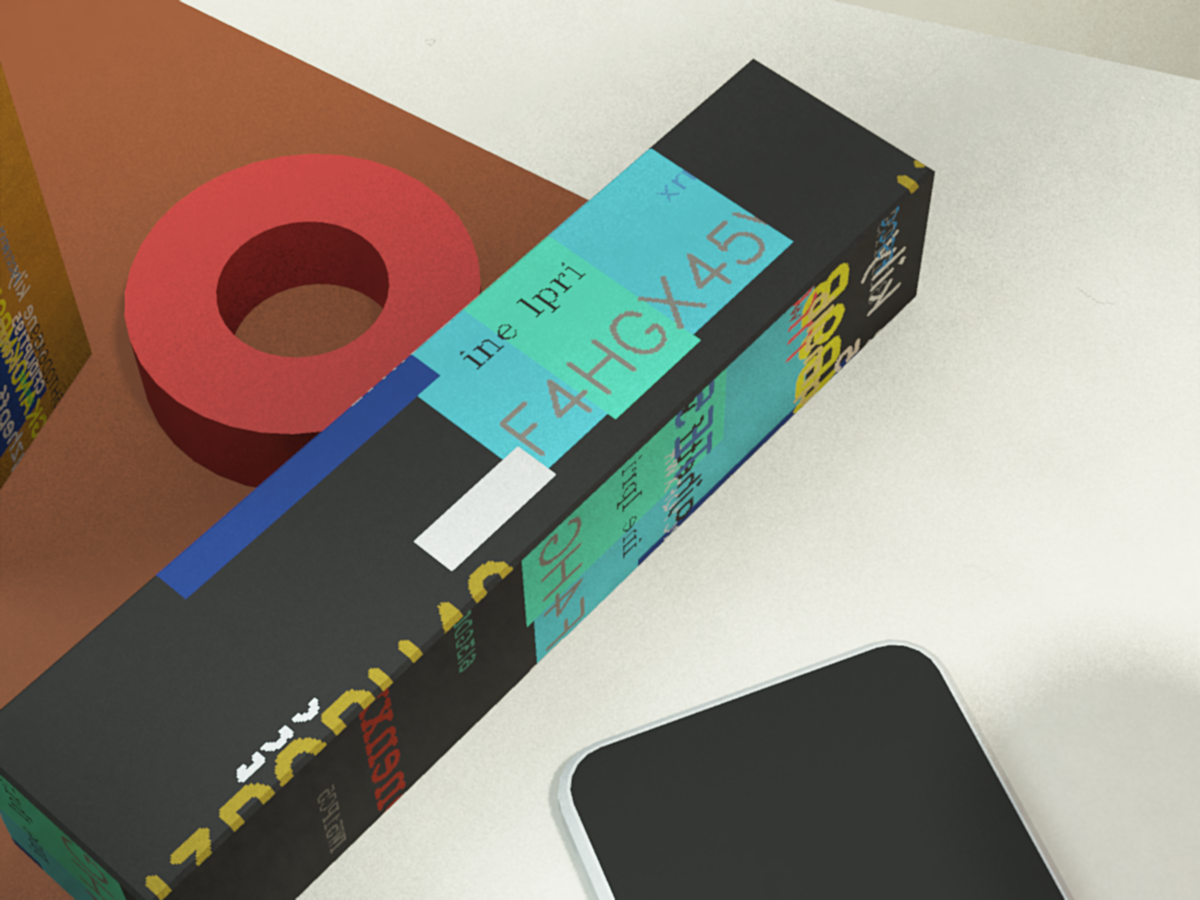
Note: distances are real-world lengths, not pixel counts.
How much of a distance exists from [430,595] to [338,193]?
105 millimetres

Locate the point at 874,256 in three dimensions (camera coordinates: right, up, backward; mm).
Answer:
(50, 35, -435)

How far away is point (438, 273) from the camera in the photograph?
0.446 metres

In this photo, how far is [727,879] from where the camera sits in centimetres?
38.9

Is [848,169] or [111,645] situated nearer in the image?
[111,645]

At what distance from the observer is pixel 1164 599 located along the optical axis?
427 millimetres

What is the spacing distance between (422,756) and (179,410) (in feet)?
0.263

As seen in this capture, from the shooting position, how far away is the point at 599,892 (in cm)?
38.9

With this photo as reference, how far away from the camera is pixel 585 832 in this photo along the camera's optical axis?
394 mm

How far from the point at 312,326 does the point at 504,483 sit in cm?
8.3

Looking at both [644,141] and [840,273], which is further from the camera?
[644,141]

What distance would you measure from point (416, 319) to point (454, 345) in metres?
0.029

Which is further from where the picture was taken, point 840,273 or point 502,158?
point 502,158

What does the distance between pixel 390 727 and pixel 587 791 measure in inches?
1.41

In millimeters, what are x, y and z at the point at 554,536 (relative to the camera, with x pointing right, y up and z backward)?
(-7, -14, -394)

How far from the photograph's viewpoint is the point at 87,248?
18.72 inches

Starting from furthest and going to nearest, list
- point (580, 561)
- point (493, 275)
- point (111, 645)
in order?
1. point (493, 275)
2. point (580, 561)
3. point (111, 645)

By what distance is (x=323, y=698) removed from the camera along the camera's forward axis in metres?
0.374

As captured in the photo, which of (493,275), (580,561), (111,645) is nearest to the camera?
(111,645)

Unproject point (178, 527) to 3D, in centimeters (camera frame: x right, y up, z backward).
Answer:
(-7.7, -1.4, -43.8)

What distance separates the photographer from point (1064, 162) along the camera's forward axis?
1.592ft

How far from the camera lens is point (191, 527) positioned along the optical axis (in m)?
0.438

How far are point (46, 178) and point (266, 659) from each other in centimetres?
15.1
